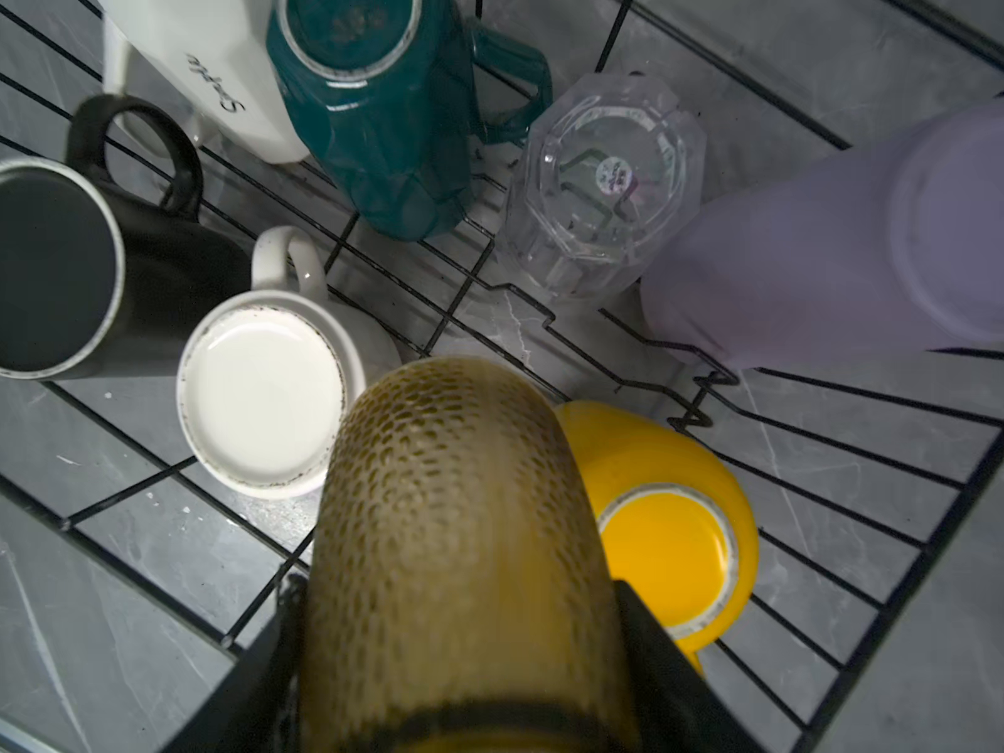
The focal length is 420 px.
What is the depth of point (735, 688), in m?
0.27
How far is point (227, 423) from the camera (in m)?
0.17
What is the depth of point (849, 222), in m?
0.12
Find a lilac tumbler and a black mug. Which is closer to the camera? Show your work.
Lilac tumbler: at (870, 257), depth ≈ 11.8 cm
Black mug: at (80, 278), depth ≈ 15.9 cm
Compare the depths: 11.8 < 15.9
Closer: lilac tumbler
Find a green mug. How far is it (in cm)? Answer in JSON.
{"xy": [373, 61], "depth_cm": 13.4}
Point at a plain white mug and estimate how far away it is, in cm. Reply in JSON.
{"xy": [285, 354], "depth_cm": 16.9}
